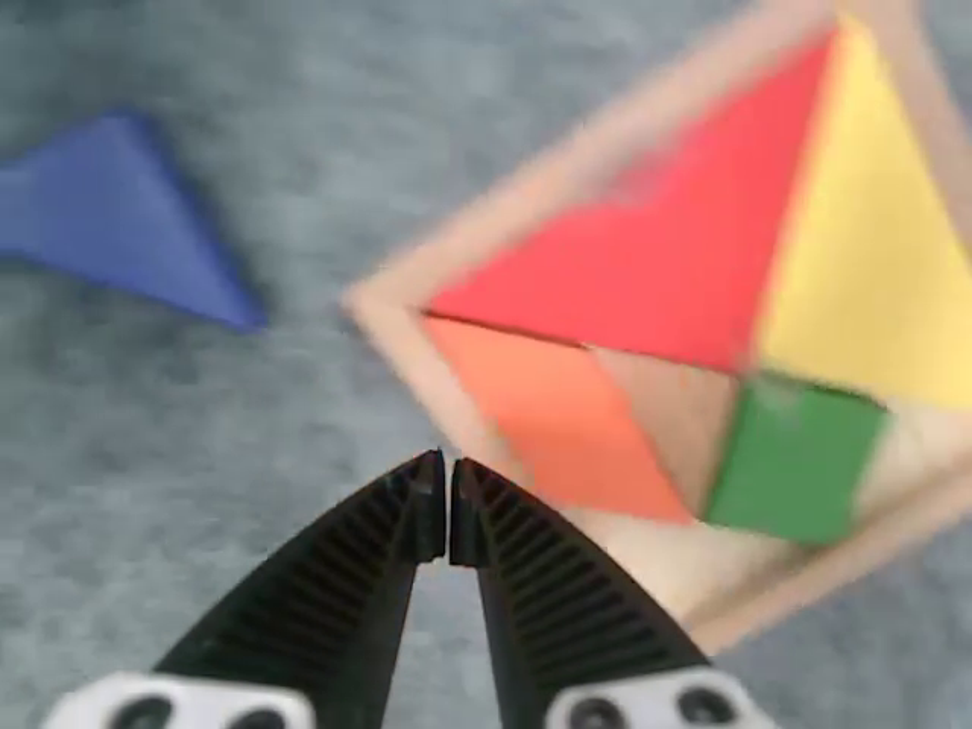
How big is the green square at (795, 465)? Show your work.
Physical span ~ 3.8 cm
Edges: (775, 535), (820, 385)
Span in pixels = sqrt((820 - 775)**2 + (535 - 385)**2) = 157 px
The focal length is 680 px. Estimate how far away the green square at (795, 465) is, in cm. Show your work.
Depth = focal length * physical span / span in pixels = 680 * 3.8 / 157 = 16.5 cm
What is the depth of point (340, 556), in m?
0.10
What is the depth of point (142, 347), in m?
0.15
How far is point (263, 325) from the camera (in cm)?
14.9
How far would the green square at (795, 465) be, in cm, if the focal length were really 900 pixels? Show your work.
Depth = focal length * physical span / span in pixels = 900 * 3.8 / 157 = 21.8 cm
